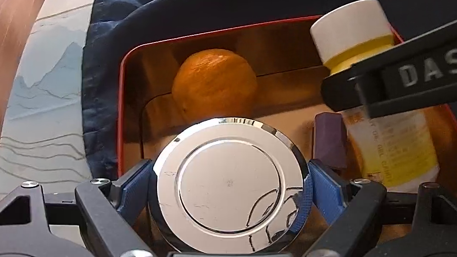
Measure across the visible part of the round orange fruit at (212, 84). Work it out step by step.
Real span ≈ 5.2 cm
Edges: (171, 89), (257, 80)
Apparent span = √((257 - 171)² + (89 - 80)²) = 86 px
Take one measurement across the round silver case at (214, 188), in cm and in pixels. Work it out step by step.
Real span ≈ 6.9 cm
Edges: (156, 195), (310, 177)
Apparent span = √((310 - 156)² + (195 - 177)²) = 155 px
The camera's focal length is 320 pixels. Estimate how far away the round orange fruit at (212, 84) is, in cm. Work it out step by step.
Distance from the camera = focal length × real span / apparent span = 320 × 5.2 / 86 = 19.3 cm
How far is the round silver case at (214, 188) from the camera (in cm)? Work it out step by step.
Distance from the camera = focal length × real span / apparent span = 320 × 6.9 / 155 = 14.2 cm
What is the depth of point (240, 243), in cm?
11.9
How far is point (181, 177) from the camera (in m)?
0.138
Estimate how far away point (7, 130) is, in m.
0.231
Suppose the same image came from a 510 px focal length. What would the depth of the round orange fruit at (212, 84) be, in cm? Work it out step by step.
Distance from the camera = focal length × real span / apparent span = 510 × 5.2 / 86 = 30.8 cm
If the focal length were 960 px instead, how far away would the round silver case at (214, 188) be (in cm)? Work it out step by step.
Distance from the camera = focal length × real span / apparent span = 960 × 6.9 / 155 = 42.7 cm
